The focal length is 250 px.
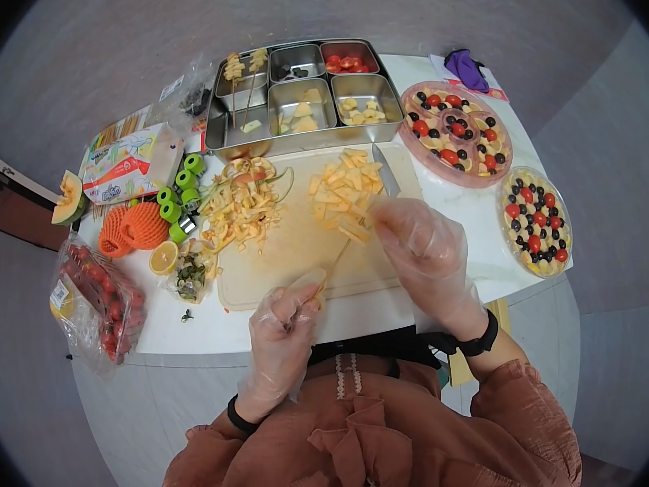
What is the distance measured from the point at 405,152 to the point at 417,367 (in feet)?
1.251

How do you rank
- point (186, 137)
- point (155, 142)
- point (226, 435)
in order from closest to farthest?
point (226, 435)
point (155, 142)
point (186, 137)

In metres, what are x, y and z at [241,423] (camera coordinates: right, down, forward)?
(-0.108, 0.228, 0.244)

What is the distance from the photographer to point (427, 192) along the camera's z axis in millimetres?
383

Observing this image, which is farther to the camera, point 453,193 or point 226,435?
point 453,193

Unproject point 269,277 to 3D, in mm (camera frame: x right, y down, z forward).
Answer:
(-80, 49, 355)

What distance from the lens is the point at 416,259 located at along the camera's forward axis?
0.216 metres

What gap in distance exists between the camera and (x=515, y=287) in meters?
0.339

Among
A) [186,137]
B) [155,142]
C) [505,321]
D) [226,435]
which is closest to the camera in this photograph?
[226,435]

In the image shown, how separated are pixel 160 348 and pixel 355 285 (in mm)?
346

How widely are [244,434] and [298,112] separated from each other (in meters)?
0.521

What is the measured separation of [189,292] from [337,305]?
0.717 ft

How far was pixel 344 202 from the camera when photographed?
36.8cm

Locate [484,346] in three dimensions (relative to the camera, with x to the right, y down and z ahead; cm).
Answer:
(19.2, 12.3, 23.7)

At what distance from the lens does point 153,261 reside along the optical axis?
1.094ft

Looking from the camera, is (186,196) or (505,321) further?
(505,321)

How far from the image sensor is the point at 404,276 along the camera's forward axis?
8.97 inches

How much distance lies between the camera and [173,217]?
0.351m

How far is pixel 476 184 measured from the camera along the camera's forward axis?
374 mm

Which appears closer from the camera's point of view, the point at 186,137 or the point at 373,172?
the point at 373,172

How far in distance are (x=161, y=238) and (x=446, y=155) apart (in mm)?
509

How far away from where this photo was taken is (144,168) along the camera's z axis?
307 mm

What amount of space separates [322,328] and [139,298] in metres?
0.311
